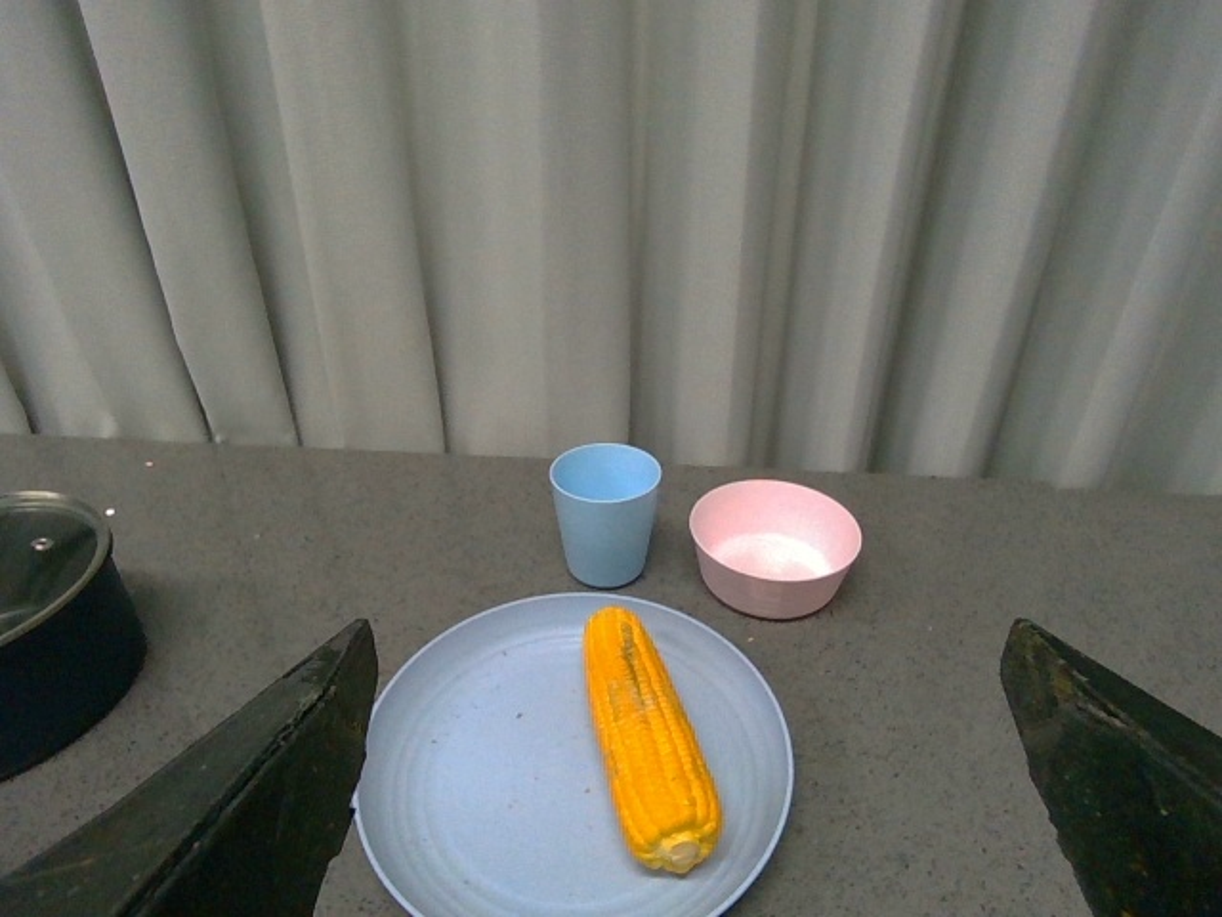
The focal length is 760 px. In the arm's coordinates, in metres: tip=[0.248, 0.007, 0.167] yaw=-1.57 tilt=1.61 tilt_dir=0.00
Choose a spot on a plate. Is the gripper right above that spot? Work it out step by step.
Plate: pixel (485, 816)
Spot straight below the gripper: below the image
Error right in the image ~ -0.078 m
Error up in the image ~ 0.182 m
Image right, in the arm's axes = (cos(yaw), sin(yaw)) = (cos(-1.57), sin(-1.57)) = (0.001, -1.000)
Image up, in the arm's axes = (-sin(yaw), cos(yaw)) = (1.000, 0.001)
Move = error right * image right + error up * image up = -0.078 * (0.001, -1.000) + 0.182 * (1.000, 0.001) = (0.182, 0.078) m
New position = tip + move = (0.248, 0.007) + (0.182, 0.078) = (0.430, 0.085) m
Length of the move = sqrt(0.182**2 + 0.078**2) = 0.198 m
Lined up (within 0.02 m)? 0.198 >= 0.02, so no
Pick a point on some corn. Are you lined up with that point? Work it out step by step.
Corn: pixel (663, 791)
Spot straight below the gripper: below the image
Error right in the image ~ 0.011 m
Error up in the image ~ 0.161 m
Image right, in the arm's axes = (cos(yaw), sin(yaw)) = (cos(-1.57), sin(-1.57)) = (0.001, -1.000)
Image up, in the arm's axes = (-sin(yaw), cos(yaw)) = (1.000, 0.001)
Move = error right * image right + error up * image up = 0.011 * (0.001, -1.000) + 0.161 * (1.000, 0.001) = (0.161, -0.011) m
New position = tip + move = (0.248, 0.007) + (0.161, -0.011) = (0.409, -0.004) m
Length of the move = sqrt(0.161**2 + (-0.011)**2) = 0.161 m
Lined up (within 0.02 m)? 0.161 >= 0.02, so no
